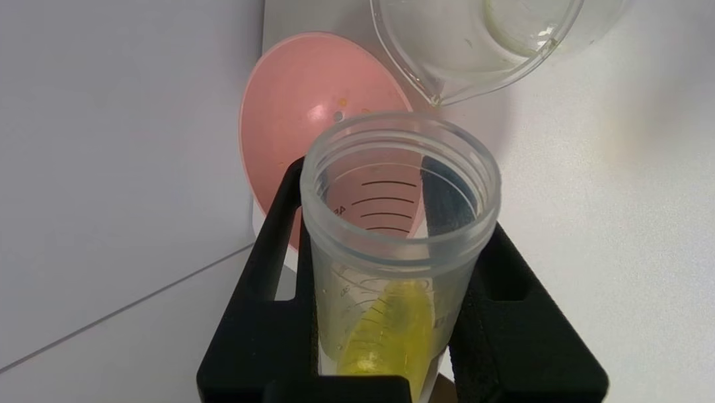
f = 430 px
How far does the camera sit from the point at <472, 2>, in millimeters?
Maybe 249 mm.
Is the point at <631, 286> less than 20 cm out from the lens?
No
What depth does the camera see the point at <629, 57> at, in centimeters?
The depth is 21.7 cm.
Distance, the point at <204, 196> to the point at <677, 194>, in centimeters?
Around 34.0 cm, point to point.
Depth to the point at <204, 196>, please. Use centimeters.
38.1 cm from the camera.
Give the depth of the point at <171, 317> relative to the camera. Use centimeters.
Its depth is about 41.1 cm.
